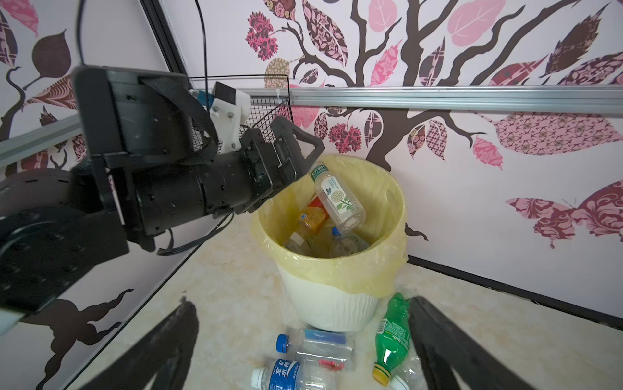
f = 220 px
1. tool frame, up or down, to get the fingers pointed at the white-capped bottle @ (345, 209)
Down.
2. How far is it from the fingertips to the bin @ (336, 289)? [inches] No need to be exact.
11 inches.
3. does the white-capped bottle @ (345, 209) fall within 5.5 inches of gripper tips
No.
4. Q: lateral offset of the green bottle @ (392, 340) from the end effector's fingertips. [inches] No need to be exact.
7 inches right.
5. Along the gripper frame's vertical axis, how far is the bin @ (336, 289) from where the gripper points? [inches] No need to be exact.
8 inches down.
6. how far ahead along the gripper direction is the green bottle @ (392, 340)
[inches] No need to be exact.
7 inches.
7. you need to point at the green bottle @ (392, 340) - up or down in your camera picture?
Down.
